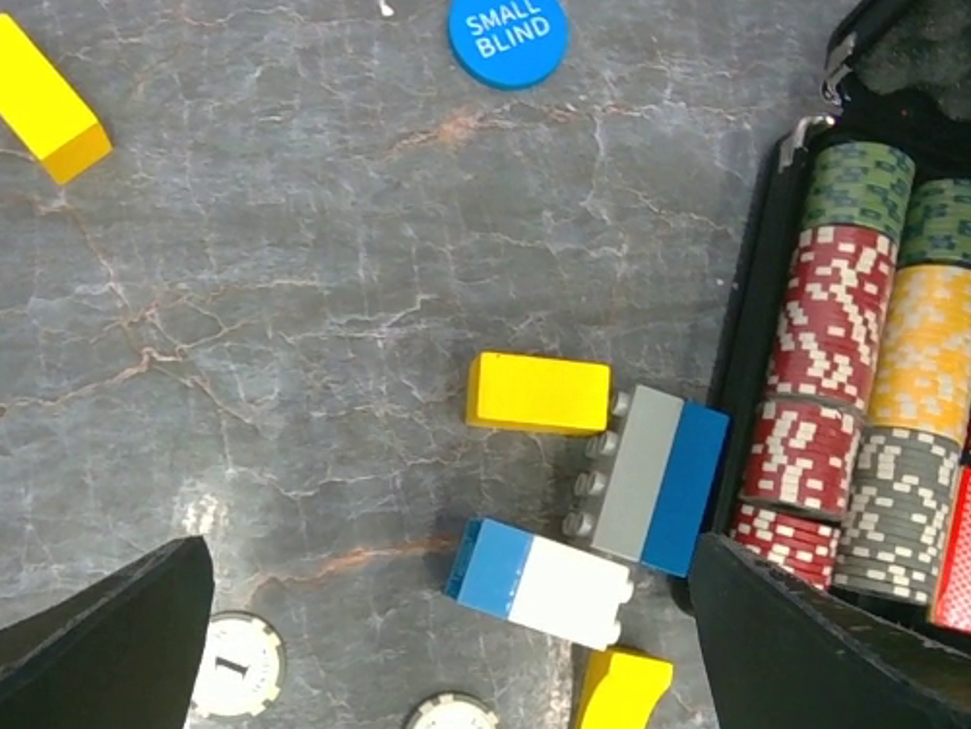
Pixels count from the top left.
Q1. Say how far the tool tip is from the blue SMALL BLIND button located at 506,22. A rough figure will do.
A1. That's about 28 cm.

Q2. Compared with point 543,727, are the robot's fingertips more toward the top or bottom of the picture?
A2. The robot's fingertips are closer to the top edge than point 543,727.

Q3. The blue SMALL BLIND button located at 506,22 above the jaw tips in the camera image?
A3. Yes.

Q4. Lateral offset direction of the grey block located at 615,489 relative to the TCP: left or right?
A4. From what I can see, right.

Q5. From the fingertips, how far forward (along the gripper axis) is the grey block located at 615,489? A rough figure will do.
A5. Something like 11 cm.

